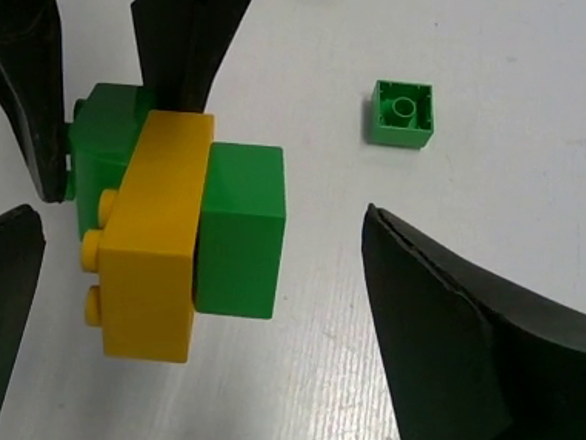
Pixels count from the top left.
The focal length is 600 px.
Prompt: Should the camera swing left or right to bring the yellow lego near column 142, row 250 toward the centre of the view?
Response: left

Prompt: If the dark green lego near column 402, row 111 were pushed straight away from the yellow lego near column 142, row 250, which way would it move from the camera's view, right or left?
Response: right

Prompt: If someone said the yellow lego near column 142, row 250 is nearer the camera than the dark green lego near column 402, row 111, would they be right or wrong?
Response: right

